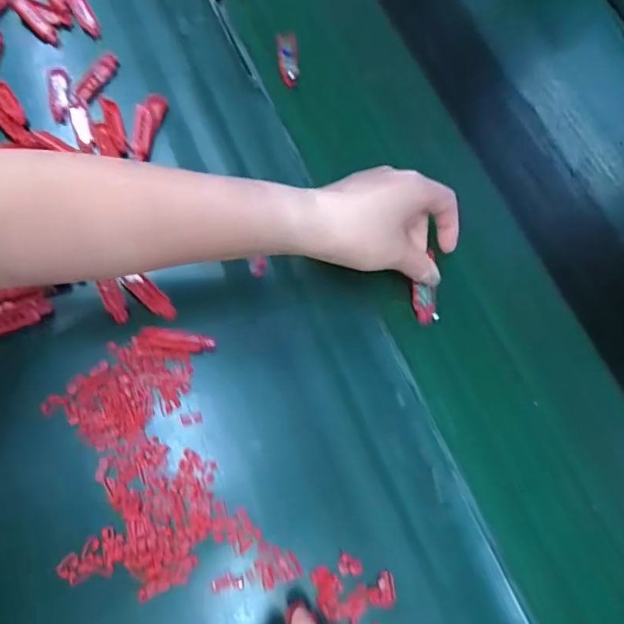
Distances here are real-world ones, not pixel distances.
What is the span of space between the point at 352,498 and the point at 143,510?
16.8cm

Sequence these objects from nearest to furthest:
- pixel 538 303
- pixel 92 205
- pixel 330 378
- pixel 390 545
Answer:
pixel 92 205 < pixel 390 545 < pixel 330 378 < pixel 538 303

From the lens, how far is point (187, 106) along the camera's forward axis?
0.461m

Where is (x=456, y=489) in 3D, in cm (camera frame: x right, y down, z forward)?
(10.0, 12.7, 34.8)

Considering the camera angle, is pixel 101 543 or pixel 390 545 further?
pixel 390 545

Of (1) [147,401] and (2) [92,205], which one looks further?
(1) [147,401]

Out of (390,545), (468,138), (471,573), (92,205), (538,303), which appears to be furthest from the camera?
(468,138)

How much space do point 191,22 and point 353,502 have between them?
17.77 inches

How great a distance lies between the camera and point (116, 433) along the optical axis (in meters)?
0.319

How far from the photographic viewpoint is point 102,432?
0.317 metres

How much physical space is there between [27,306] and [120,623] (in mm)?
232

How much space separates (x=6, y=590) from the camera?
0.279m

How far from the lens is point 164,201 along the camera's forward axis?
27.0cm

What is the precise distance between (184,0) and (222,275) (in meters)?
0.267

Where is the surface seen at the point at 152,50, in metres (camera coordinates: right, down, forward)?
(-0.149, -0.239, 0.447)

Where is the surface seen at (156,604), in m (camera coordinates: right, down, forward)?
(-0.105, 0.198, 0.302)

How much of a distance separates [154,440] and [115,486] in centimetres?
3.9

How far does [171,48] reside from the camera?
1.477ft

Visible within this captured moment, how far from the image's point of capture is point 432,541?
340 millimetres

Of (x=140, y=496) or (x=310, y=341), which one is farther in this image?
(x=310, y=341)

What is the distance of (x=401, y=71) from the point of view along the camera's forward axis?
98.4cm

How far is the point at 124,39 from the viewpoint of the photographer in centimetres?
43.7

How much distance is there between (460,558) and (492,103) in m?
0.935
